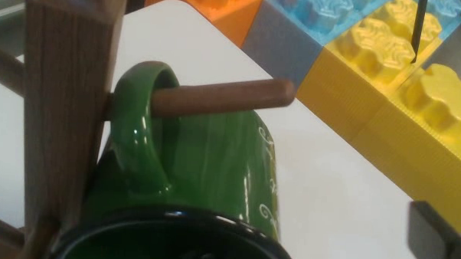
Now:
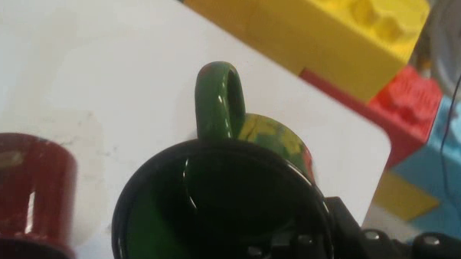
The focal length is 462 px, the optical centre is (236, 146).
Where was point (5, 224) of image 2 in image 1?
out of view
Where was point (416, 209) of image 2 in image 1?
out of view
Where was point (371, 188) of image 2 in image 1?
out of view
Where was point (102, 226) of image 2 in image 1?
out of view
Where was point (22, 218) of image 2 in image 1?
out of view
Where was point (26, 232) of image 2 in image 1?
out of view
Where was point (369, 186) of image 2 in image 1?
out of view
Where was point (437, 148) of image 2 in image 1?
out of view
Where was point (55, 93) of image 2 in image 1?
hidden
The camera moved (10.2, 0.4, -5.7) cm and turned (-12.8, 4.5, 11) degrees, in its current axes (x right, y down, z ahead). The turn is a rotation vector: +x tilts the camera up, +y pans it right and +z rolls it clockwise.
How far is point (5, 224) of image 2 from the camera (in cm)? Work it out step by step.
Same point in image 1: out of view, so can't triangulate
Depth by eye ≈ 31.3 cm
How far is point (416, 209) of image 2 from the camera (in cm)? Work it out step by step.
Same point in image 1: out of view, so can't triangulate
Depth by eye ≈ 111.4 cm
